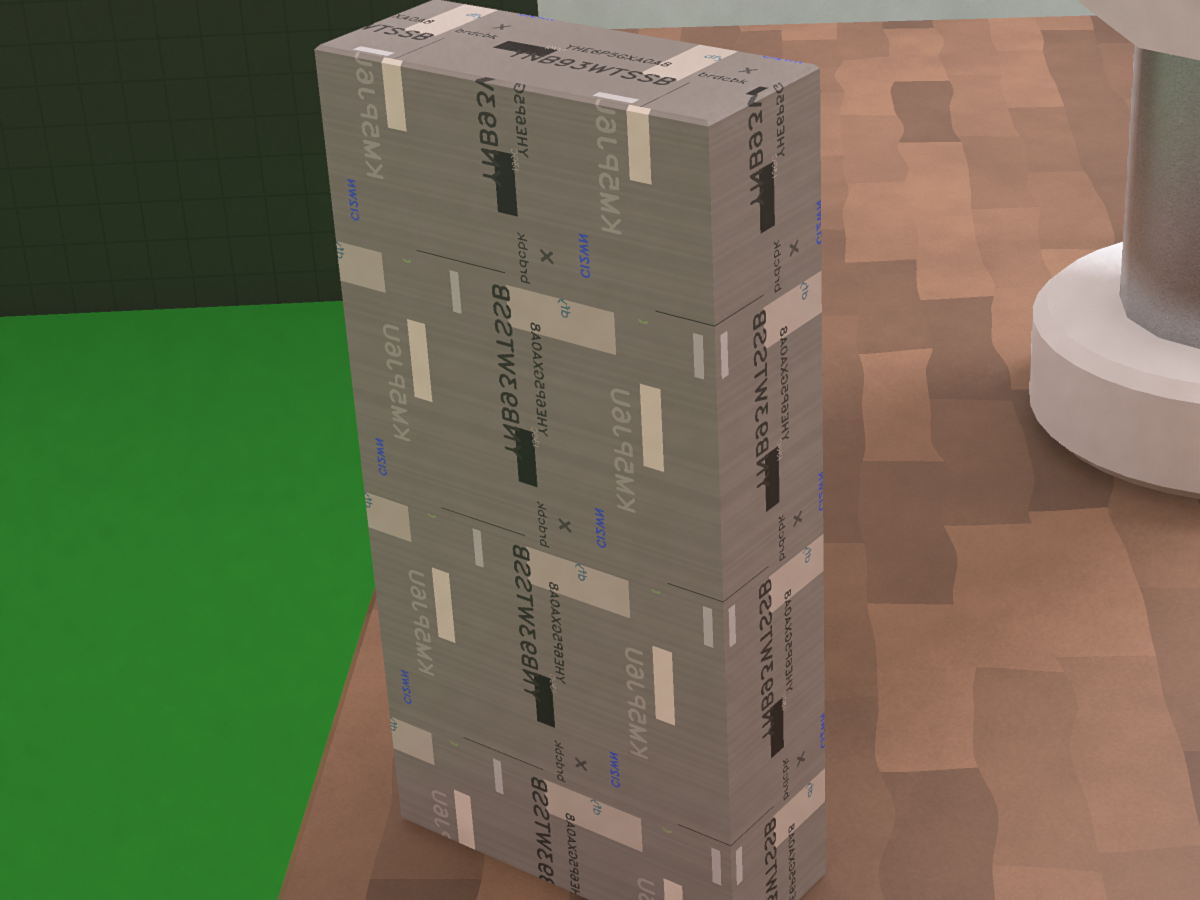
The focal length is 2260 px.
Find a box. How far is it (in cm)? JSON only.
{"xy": [591, 442], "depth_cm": 42.6}
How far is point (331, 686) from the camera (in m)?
2.299
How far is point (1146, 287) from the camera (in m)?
0.636
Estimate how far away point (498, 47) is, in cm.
42.2
